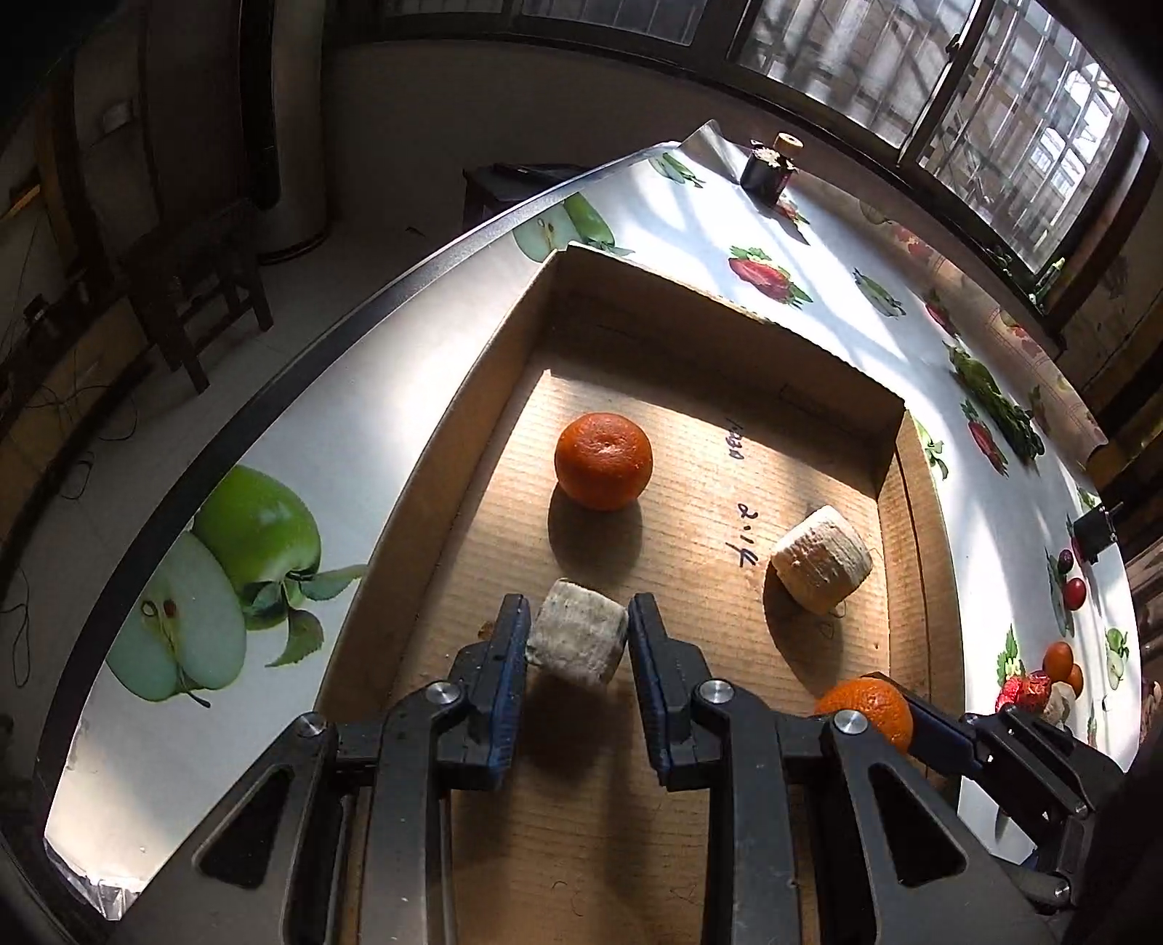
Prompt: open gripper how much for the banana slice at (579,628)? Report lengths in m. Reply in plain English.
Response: That'd be about 0.024 m.

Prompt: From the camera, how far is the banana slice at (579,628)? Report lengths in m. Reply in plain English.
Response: Maybe 0.111 m.

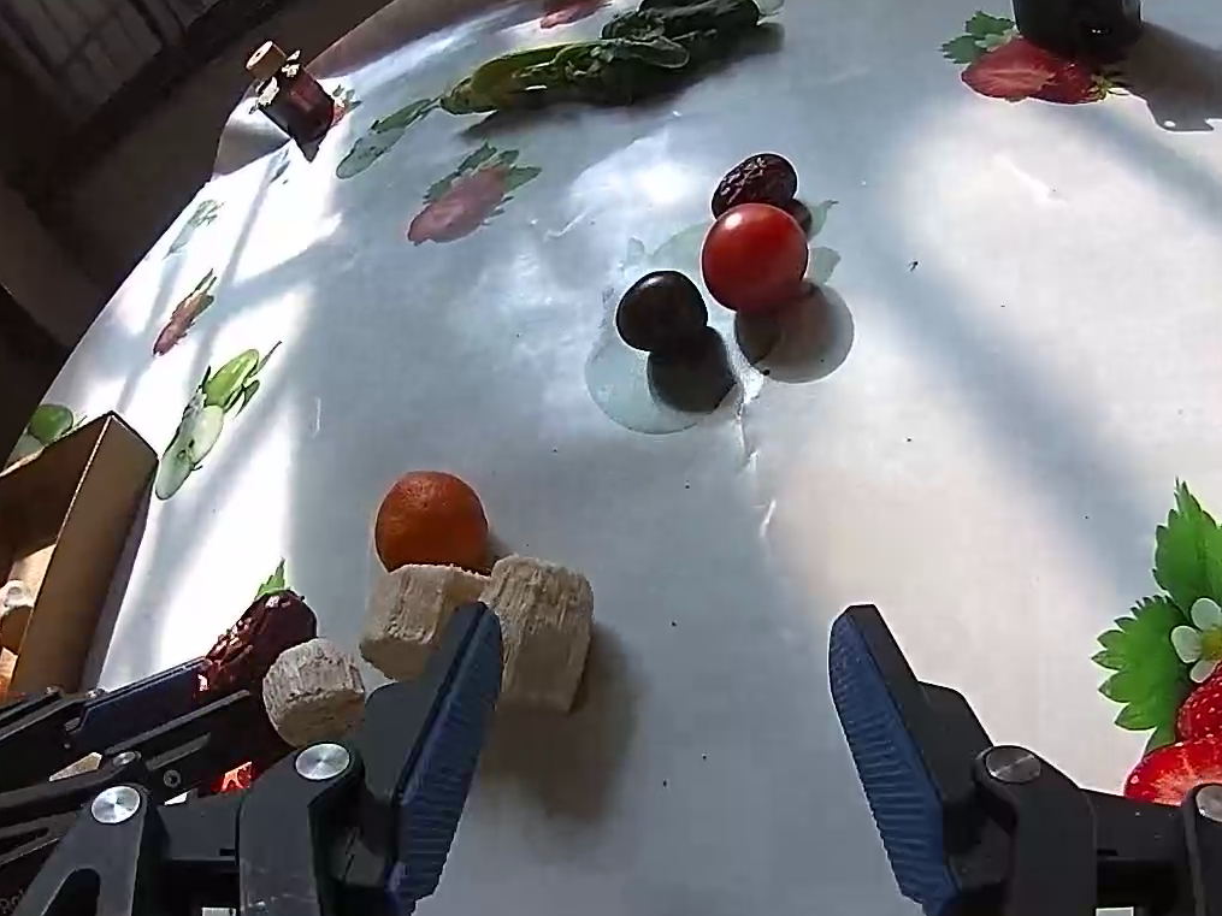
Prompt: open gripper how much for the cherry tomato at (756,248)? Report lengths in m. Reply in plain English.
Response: That'd be about 0.029 m.

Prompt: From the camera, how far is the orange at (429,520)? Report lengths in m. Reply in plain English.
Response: Maybe 0.179 m.

